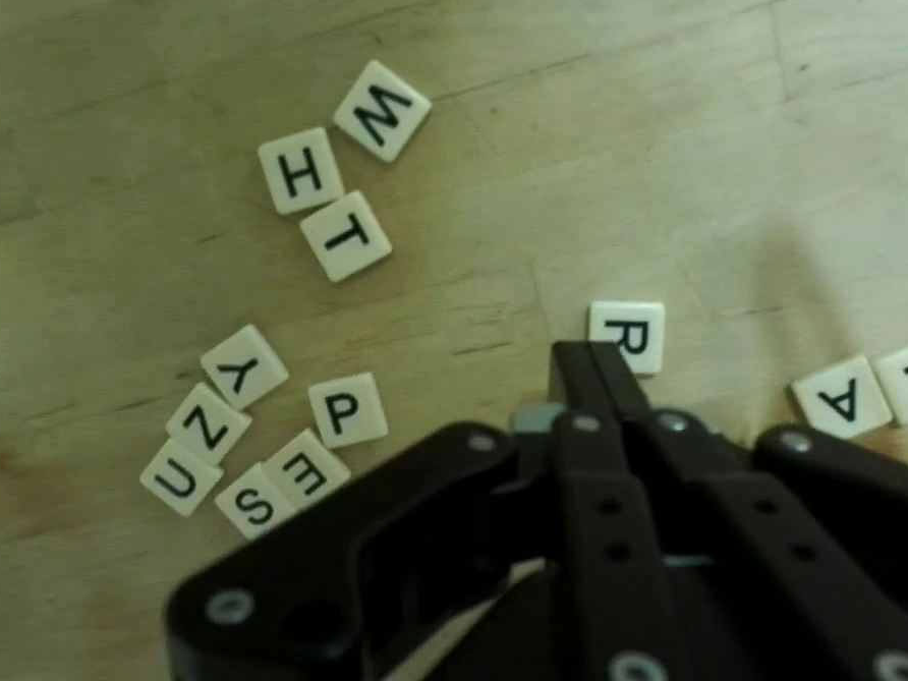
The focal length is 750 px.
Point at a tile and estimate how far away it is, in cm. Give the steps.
Pixel: (841, 399)
Endpoints: (807, 417), (879, 386)
Size in the image = sqrt((879 - 807)^2 + (417 - 386)^2) = 78 px
Physical size: about 1.9 cm
Distance from the camera = focal length * physical size / size in the image = 750 * 1.9 / 78 = 18.3 cm
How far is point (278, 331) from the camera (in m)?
0.208
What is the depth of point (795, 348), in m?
0.191
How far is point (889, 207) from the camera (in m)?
0.181
